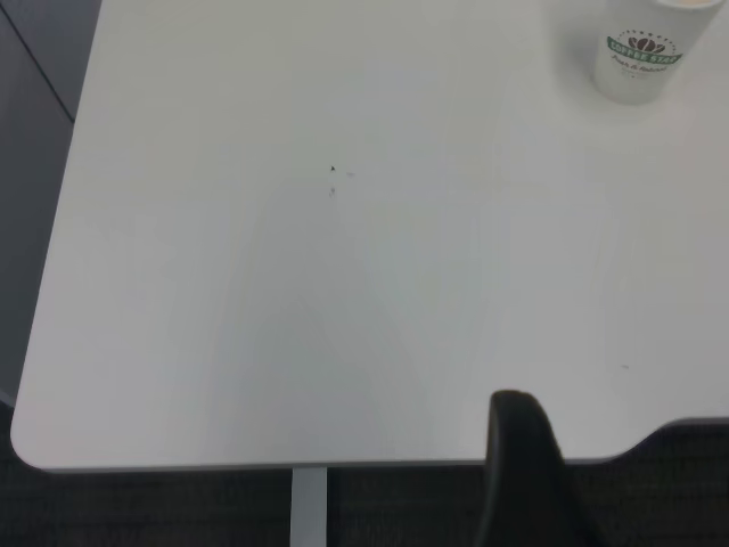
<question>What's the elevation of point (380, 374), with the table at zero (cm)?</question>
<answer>0 cm</answer>
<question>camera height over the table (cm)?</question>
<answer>48 cm</answer>
